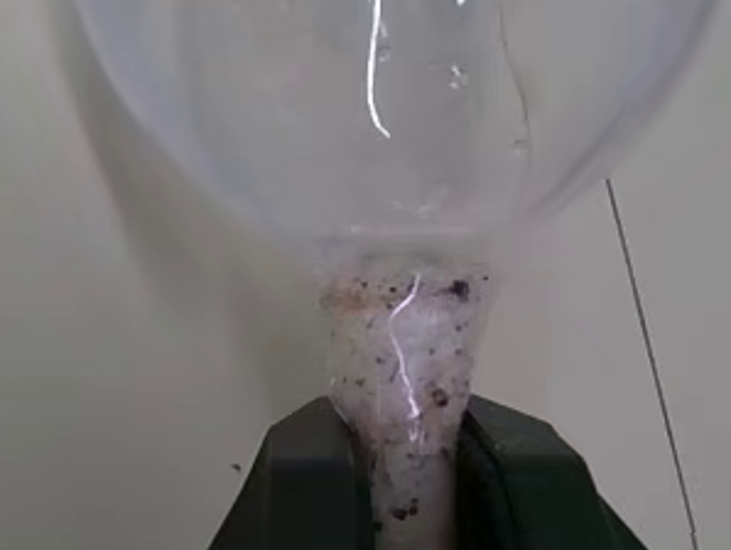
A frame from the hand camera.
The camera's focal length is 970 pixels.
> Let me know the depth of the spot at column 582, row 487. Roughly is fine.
7 centimetres
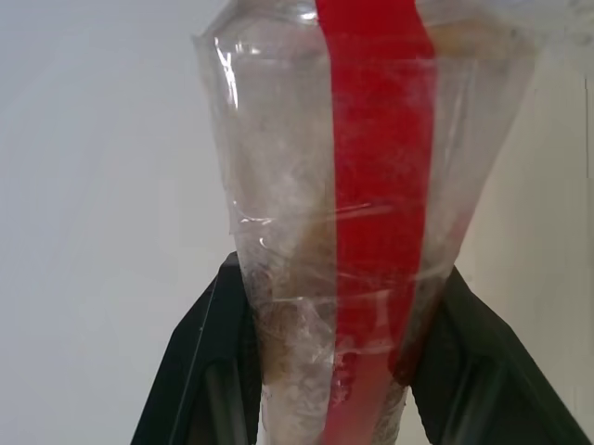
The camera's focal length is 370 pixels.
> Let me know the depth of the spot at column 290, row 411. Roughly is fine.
8 centimetres
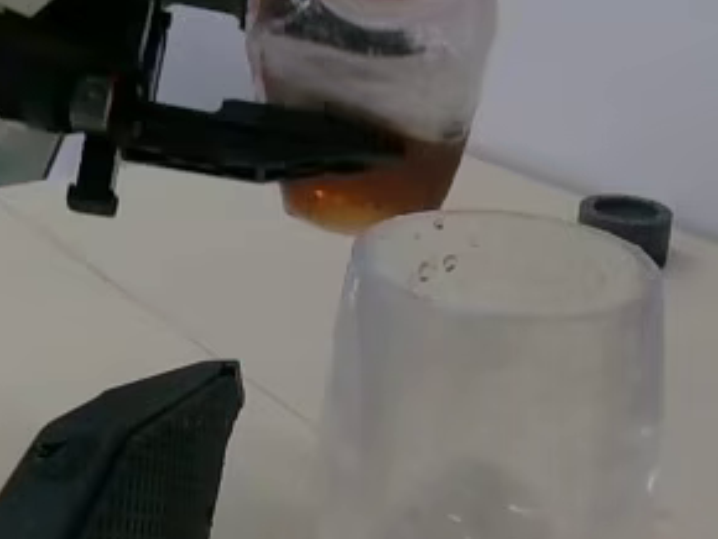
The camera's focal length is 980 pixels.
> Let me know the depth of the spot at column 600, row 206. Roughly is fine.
64 centimetres
